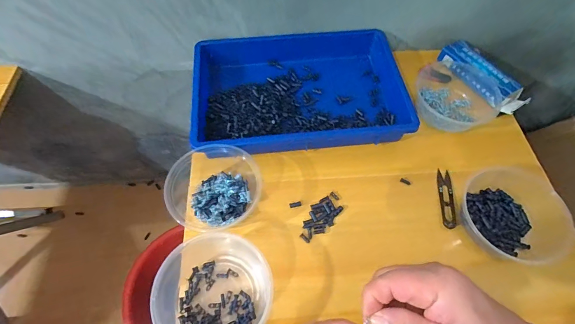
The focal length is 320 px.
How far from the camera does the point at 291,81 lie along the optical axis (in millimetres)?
613

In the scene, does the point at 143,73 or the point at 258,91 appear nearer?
the point at 258,91

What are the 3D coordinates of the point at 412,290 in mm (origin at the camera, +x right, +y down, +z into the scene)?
(96, 98, 242)

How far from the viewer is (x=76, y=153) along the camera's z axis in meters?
0.96

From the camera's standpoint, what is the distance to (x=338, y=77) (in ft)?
2.03

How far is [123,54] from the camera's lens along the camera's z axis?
0.63 meters

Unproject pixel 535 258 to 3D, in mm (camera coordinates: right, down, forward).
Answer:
(354, 138, 453)

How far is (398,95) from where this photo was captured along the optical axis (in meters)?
0.54

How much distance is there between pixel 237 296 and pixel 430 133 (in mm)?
423

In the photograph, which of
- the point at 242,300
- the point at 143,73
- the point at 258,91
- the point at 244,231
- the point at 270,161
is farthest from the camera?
the point at 143,73

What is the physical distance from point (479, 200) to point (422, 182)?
0.08 metres

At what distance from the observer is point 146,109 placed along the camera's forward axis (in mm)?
770

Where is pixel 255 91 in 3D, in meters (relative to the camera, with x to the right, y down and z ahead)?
(-0.059, -0.131, 0.592)

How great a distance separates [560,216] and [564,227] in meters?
0.02

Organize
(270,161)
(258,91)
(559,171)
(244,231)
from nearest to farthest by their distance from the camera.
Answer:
1. (244,231)
2. (270,161)
3. (258,91)
4. (559,171)

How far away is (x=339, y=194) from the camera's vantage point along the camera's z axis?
51.0 cm

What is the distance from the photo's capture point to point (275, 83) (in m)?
0.61

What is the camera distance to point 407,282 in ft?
0.80

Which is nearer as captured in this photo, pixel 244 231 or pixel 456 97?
pixel 244 231

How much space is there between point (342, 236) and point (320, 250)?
40mm

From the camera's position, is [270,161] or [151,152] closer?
[270,161]

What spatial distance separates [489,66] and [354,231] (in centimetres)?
41.2

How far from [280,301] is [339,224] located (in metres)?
0.14
